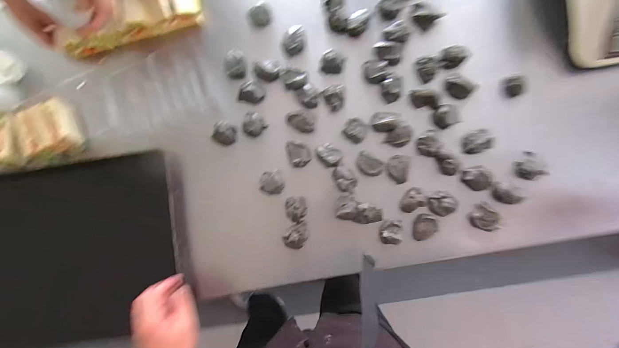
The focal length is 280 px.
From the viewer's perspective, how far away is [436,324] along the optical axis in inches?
53.77

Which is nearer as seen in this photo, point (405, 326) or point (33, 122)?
point (33, 122)

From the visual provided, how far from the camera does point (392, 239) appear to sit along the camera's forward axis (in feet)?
1.825

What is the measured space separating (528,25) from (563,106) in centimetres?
20.2

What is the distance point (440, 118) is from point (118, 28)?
72.5cm

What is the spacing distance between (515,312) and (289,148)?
1.287 m

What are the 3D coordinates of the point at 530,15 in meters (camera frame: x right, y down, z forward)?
(0.498, -0.357, 0.637)

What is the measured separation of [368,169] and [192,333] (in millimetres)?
423

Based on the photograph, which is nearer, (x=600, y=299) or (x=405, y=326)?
(x=600, y=299)

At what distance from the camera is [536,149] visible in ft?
2.012

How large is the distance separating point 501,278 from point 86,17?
1.653 m

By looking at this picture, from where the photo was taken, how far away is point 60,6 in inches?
20.94

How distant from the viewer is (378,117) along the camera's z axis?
59.3 centimetres

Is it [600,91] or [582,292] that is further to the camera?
[582,292]

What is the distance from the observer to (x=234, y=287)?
60.5 centimetres

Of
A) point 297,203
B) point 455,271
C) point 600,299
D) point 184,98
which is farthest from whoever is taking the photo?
point 455,271

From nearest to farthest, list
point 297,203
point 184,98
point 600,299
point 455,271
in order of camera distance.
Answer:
point 297,203 < point 184,98 < point 600,299 < point 455,271

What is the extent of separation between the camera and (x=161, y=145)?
61.9 centimetres

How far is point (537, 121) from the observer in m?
0.627

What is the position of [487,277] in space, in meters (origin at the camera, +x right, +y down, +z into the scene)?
(0.805, 0.471, 1.279)

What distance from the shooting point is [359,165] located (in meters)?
0.575

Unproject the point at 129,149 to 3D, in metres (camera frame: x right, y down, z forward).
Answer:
(-0.392, -0.053, 0.615)

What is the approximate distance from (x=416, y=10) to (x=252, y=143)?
0.455m
